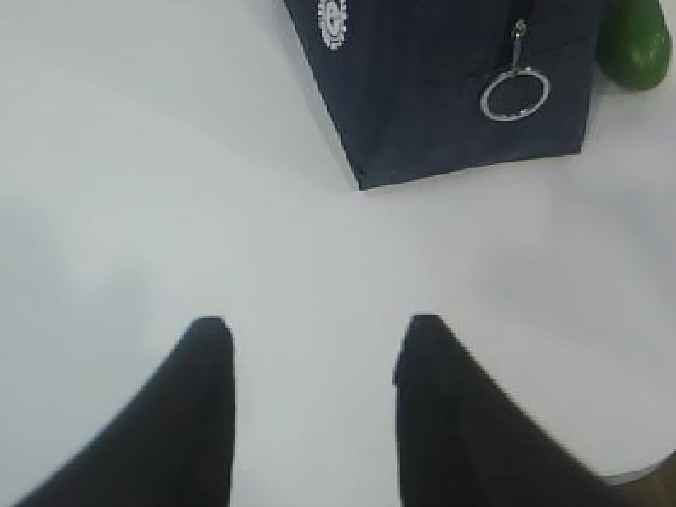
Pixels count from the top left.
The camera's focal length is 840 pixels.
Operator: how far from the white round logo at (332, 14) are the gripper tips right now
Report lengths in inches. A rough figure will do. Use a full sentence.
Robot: The straight-line distance between the gripper tips and the white round logo at (332, 14) is 13 inches.
